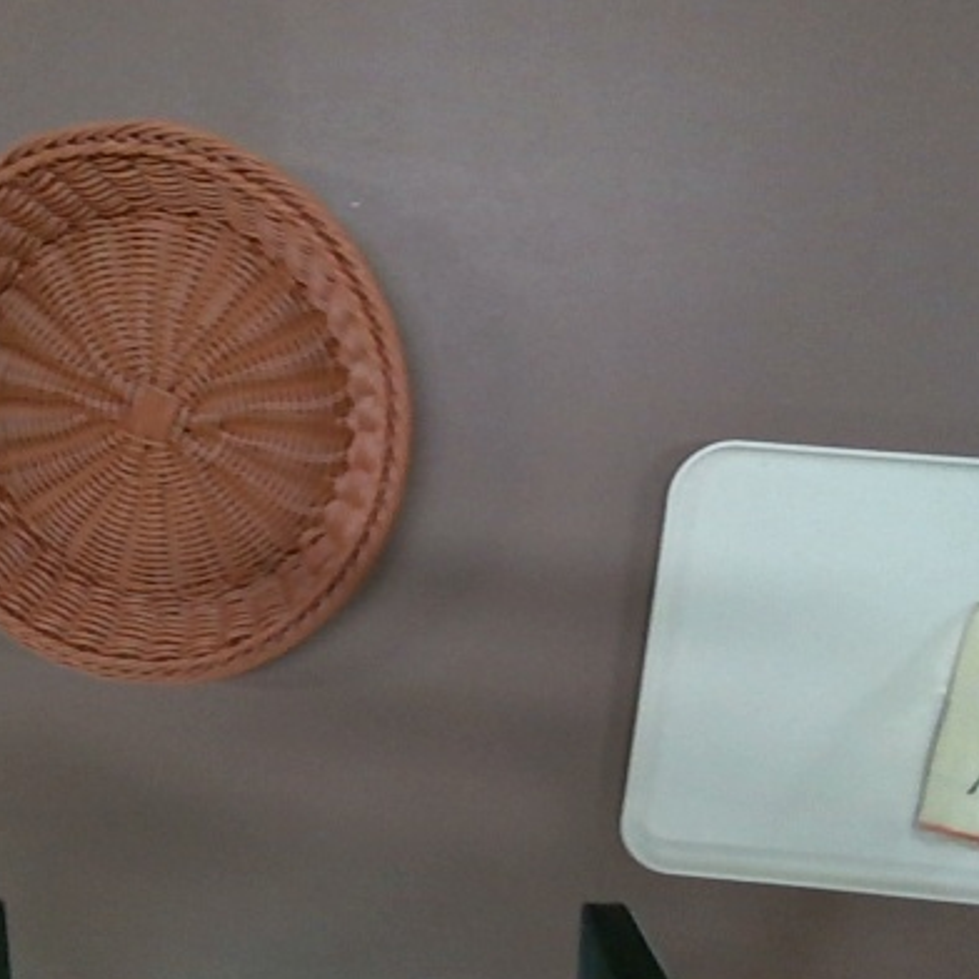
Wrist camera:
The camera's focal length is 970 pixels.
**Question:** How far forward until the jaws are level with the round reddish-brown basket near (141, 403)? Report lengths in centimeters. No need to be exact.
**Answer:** 41

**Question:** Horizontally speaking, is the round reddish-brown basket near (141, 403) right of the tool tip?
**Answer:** no

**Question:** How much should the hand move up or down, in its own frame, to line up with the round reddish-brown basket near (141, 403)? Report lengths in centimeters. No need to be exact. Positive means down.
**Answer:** -10

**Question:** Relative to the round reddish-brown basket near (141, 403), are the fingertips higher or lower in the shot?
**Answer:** lower

